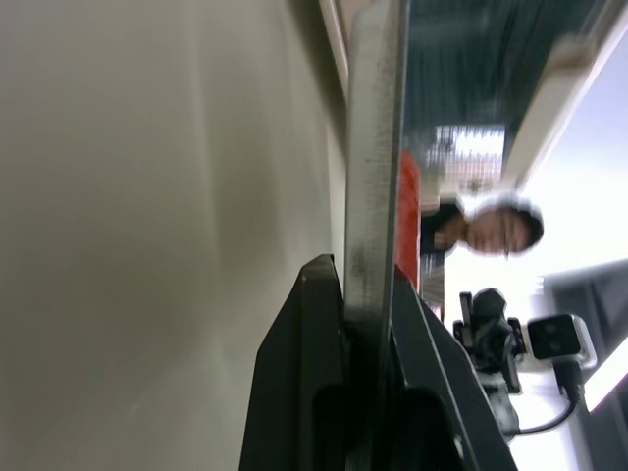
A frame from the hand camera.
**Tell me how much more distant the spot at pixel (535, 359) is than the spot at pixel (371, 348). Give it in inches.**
11.5 inches.

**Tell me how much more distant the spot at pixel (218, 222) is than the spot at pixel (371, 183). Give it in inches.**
3.0 inches.

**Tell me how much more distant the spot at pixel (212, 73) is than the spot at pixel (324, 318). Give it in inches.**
2.6 inches.

